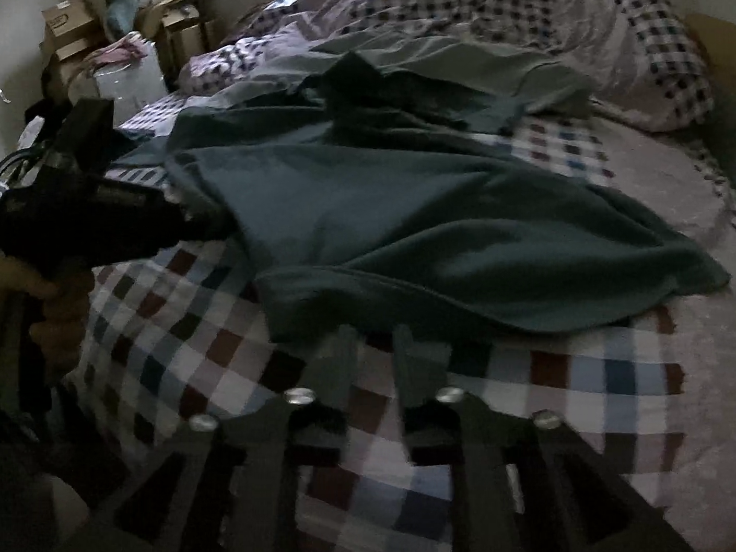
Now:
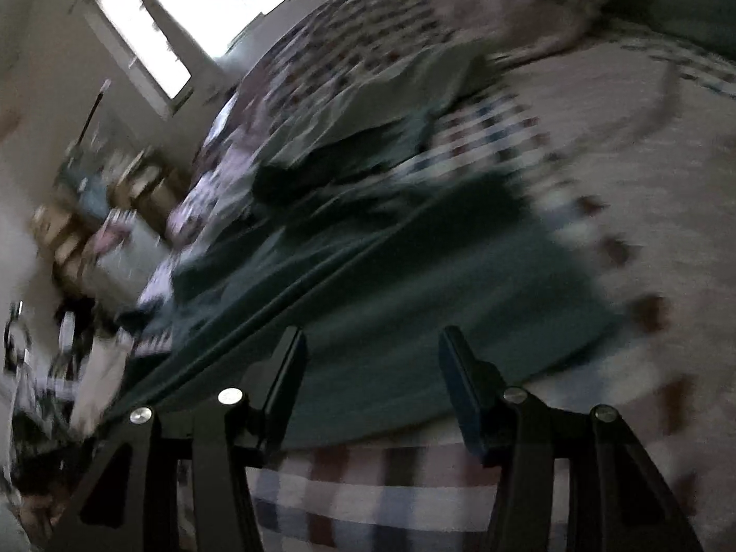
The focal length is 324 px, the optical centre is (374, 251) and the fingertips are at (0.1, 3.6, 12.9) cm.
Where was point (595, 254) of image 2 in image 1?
[647, 307]
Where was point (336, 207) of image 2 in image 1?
[419, 138]
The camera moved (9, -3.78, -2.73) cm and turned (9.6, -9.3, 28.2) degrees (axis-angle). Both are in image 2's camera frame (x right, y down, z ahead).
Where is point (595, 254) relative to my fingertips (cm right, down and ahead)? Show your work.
Same point in image 1: (647, 307)
Lens distortion: too large to triangulate
Depth by eye ≈ 15.5 cm
Right of the camera ≈ 12.7 cm
Down from the camera ≈ 0.1 cm
From the fingertips = (right, down, depth) - fingertips = (12.7, 0.1, 15.5) - (0.1, 3.6, 12.9) = (12.6, -3.5, 2.6) cm
Is that point where the fingertips would close? no
